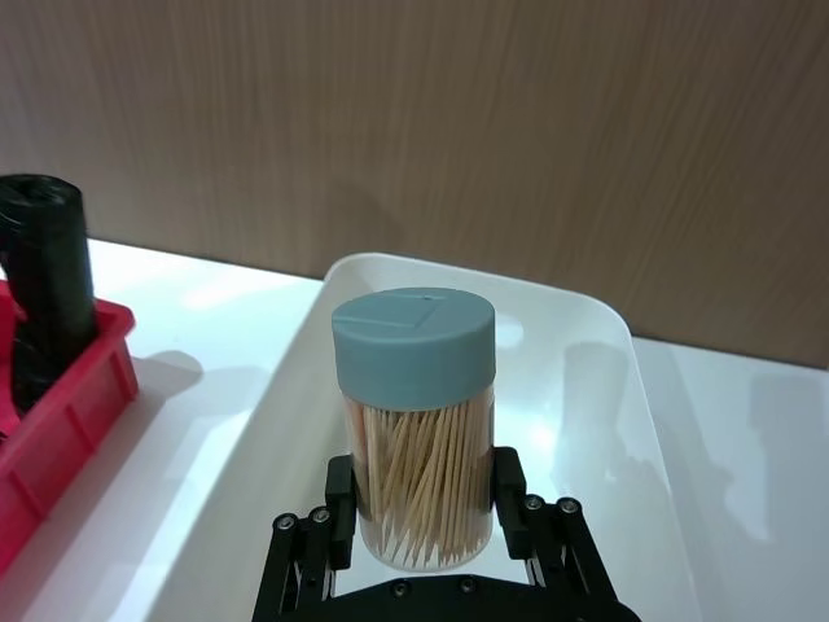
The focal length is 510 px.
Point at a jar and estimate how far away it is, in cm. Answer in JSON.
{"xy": [412, 349], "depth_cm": 11.9}
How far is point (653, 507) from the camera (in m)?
0.24
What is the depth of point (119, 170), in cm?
46.1
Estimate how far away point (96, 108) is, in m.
0.43
